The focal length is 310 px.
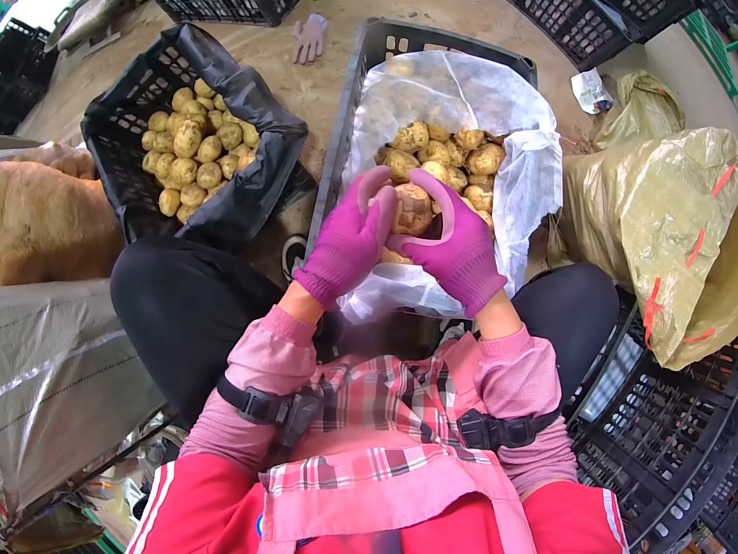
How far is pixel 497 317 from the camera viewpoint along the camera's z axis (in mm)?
294

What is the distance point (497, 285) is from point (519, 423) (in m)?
0.152

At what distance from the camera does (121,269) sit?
0.257 m

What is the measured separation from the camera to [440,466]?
0.226m

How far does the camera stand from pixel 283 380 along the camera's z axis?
11.66 inches

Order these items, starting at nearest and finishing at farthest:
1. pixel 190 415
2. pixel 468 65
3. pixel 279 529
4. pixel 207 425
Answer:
pixel 279 529 < pixel 207 425 < pixel 190 415 < pixel 468 65

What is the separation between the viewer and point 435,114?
0.502 metres

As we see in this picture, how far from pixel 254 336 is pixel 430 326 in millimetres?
491

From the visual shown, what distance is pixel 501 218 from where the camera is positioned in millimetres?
507

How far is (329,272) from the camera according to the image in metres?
0.302

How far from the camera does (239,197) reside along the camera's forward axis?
448 millimetres

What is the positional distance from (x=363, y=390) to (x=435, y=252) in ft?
0.705

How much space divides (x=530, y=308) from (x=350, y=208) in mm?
252

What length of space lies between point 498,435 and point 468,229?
0.231 m

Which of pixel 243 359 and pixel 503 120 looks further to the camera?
pixel 503 120

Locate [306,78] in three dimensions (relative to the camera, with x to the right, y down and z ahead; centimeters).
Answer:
(-16.2, -53.9, 70.1)

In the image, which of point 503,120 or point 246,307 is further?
point 503,120

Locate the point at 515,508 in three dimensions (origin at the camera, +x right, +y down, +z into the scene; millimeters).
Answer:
(113, 169, 163)

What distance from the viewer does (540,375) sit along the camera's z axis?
10.97 inches

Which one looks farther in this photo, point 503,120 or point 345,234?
point 503,120

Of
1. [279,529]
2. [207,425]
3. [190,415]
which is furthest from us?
[190,415]

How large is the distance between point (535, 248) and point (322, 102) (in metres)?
0.668

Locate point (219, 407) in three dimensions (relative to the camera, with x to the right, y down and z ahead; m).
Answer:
(-0.159, 0.137, 0.282)
